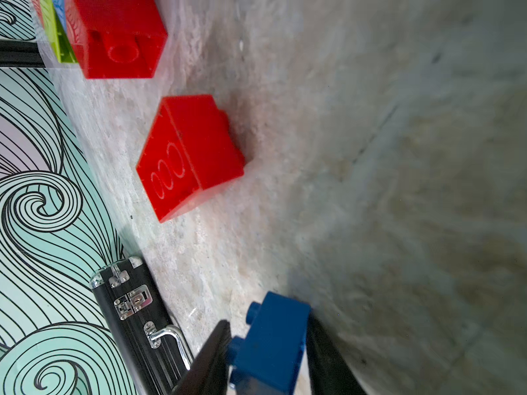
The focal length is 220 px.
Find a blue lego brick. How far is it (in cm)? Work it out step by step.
Position in the image: (266, 356)
Edges: (234, 338), (302, 355)
Apparent size = sqrt((302 - 234)^2 + (355 - 338)^2) = 70 px
Actual size: about 2.6 cm
Depth = focal length * actual size / apparent size = 220 * 2.6 / 70 = 8.2 cm
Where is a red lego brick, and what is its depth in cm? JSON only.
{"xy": [116, 32], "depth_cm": 8.5}
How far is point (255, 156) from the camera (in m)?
0.088
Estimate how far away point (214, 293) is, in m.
0.173
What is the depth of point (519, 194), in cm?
4.1
